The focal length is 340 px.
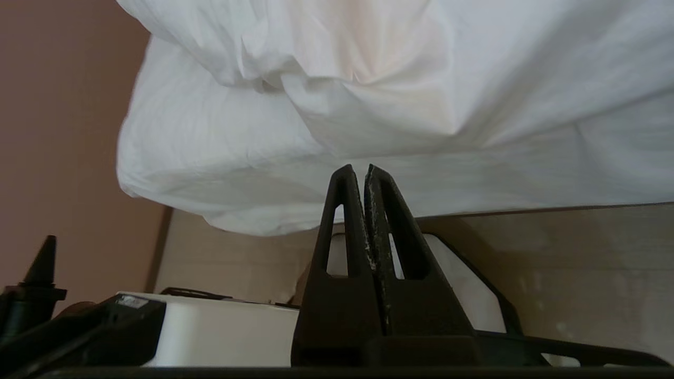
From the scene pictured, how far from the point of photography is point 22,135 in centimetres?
124.5

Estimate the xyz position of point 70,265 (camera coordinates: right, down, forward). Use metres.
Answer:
(-1.043, 0.288, 1.328)

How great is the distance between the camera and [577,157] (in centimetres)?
35.2

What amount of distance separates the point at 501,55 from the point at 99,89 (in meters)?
1.710

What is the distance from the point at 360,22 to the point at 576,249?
699 mm

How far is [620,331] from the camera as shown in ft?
2.086

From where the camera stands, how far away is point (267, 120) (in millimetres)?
494

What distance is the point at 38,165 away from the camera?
1275 mm

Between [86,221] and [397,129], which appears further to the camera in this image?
[86,221]

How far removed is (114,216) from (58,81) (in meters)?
0.574

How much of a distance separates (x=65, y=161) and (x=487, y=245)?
60.91 inches

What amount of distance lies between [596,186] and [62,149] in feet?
5.514

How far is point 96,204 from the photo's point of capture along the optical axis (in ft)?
4.645

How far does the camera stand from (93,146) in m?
1.426

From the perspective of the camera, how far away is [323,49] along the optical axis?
0.799ft

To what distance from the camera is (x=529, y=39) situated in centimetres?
21.3

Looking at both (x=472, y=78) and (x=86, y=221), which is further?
(x=86, y=221)

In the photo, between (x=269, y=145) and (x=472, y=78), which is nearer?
(x=472, y=78)

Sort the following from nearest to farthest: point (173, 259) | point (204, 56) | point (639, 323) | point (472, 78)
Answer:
1. point (472, 78)
2. point (204, 56)
3. point (639, 323)
4. point (173, 259)

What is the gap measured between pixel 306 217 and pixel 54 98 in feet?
4.207

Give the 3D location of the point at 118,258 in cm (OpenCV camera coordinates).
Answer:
(-94.4, 28.6, 146.6)

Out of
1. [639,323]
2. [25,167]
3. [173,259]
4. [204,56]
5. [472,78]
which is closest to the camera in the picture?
[472,78]

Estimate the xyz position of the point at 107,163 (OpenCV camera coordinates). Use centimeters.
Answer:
(-98.6, -11.9, 146.1)
